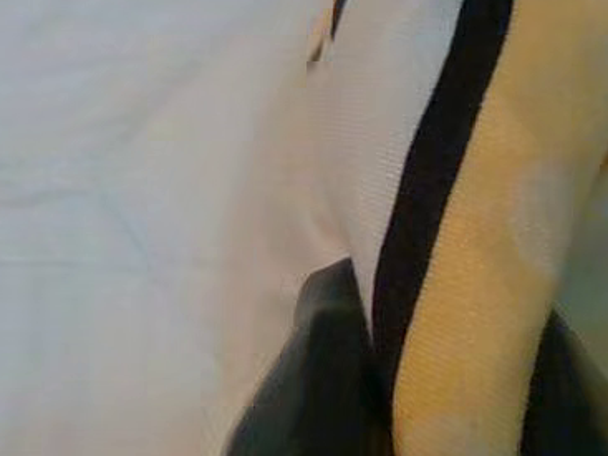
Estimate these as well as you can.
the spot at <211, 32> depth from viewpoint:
187mm
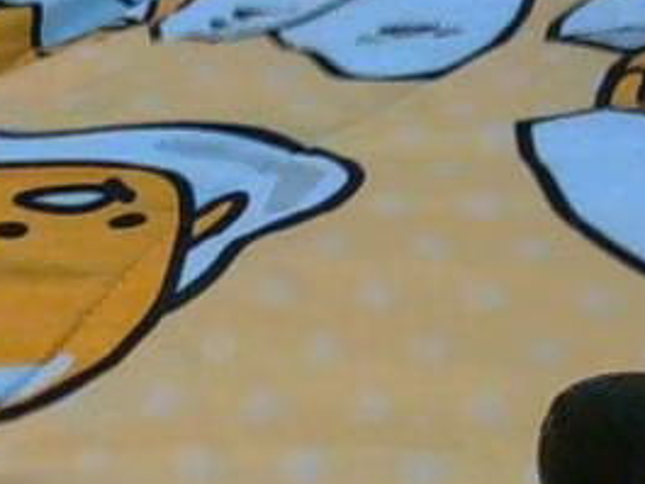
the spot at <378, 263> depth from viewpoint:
309mm
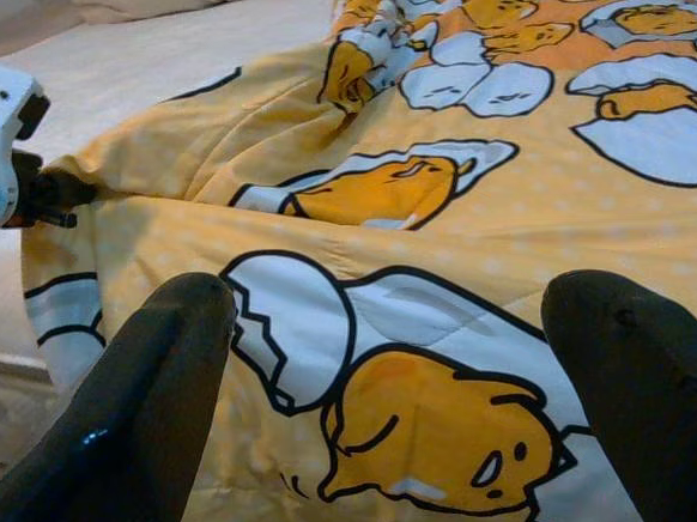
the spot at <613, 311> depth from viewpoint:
79mm
